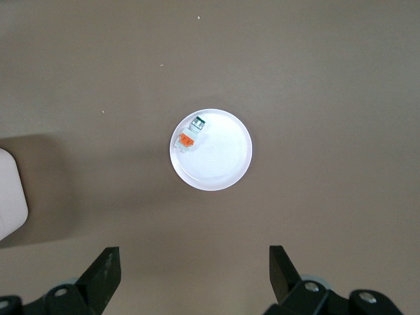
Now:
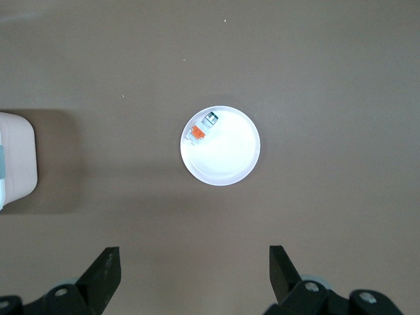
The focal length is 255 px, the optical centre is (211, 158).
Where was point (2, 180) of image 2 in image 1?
out of view
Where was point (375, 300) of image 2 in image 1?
on the gripper
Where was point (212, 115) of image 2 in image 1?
[198, 120]
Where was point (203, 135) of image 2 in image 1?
[192, 142]
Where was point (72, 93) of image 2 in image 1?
[48, 115]
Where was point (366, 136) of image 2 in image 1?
[358, 120]
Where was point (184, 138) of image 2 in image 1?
[172, 147]
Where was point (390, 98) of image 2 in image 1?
[379, 77]
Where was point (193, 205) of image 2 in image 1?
[191, 213]
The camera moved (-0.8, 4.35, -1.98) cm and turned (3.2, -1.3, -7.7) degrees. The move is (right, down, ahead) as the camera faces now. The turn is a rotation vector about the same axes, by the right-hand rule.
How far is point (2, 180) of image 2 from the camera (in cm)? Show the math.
Same point in image 1: out of view, so can't triangulate
Depth by eye ≈ 47.9 cm
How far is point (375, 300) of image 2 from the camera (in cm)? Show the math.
Same point in image 1: it moves with the camera, so can't triangulate
Depth by eye ≈ 9.2 cm
